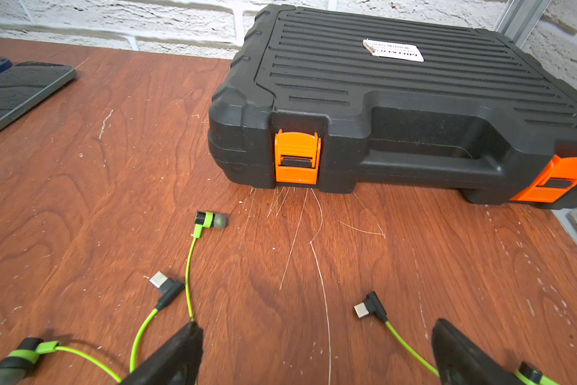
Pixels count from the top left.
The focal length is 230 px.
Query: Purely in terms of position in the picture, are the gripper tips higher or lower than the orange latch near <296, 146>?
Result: Lower.
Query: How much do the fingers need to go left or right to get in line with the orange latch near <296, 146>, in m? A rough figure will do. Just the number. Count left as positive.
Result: +0.02
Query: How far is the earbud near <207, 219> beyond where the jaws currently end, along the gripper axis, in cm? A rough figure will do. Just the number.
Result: 9
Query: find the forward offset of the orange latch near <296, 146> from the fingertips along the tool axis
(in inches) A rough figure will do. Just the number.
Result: 4
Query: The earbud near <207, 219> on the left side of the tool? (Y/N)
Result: Y.
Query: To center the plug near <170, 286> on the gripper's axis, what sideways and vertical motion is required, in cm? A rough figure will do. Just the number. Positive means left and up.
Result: +10, -3
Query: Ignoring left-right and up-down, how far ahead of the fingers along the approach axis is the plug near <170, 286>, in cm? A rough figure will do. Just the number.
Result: 5
